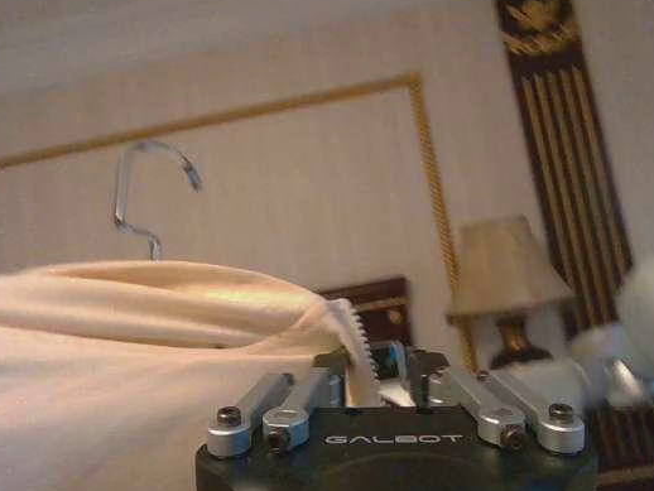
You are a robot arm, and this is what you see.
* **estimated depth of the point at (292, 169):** 2.05 m.
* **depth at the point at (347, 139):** 2.04 m.
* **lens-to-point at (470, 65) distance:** 2.01 m.
